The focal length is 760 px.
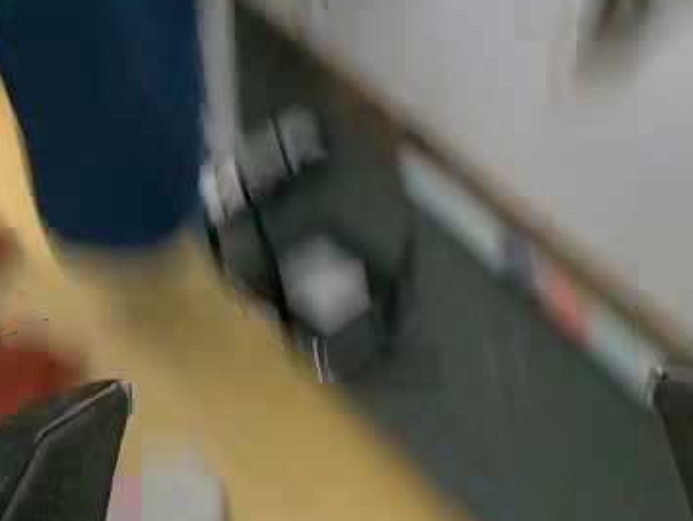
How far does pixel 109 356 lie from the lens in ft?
1.113

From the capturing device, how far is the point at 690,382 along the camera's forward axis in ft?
0.319

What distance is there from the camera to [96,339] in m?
0.345

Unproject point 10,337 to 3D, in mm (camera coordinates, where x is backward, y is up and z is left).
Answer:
(-340, -35, 153)

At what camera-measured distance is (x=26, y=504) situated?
0.068 meters

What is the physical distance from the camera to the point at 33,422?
79 millimetres

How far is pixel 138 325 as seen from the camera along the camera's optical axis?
353 millimetres

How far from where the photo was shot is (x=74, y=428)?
0.082m

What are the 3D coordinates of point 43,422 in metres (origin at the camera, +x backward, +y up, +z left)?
(-0.079, -0.017, 0.032)

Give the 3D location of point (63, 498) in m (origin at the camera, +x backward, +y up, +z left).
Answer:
(-0.077, -0.025, 0.030)

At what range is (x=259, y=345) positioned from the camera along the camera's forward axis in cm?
35.4

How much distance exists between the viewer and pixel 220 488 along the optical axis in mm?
297
